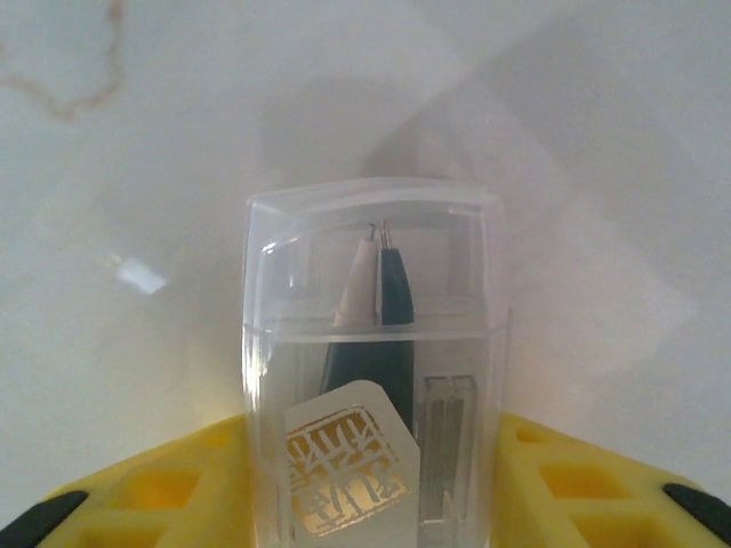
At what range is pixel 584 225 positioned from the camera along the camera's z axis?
88 mm

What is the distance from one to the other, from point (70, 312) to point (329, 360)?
0.168 feet

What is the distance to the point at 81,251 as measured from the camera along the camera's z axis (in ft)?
0.27

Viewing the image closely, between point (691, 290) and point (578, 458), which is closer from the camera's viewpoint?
point (578, 458)

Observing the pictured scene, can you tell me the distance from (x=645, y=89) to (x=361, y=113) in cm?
5.3

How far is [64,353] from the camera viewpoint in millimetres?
87

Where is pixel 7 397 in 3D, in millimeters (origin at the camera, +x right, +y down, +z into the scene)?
(-72, 25, 89)

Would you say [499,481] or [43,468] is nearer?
[499,481]

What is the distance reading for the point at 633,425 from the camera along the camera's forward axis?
10.1 cm

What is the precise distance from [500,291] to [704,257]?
43 mm

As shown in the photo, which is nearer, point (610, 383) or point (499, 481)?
point (499, 481)

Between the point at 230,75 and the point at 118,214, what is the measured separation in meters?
0.03

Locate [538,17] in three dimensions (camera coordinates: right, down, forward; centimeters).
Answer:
(3.0, -4.5, 7.8)

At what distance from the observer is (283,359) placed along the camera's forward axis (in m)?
0.08

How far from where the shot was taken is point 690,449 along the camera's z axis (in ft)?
0.34

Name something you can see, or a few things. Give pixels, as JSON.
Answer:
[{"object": "clear plastic case", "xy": [371, 343]}]

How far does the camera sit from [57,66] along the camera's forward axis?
0.247 ft

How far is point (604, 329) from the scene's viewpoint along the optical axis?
94 millimetres
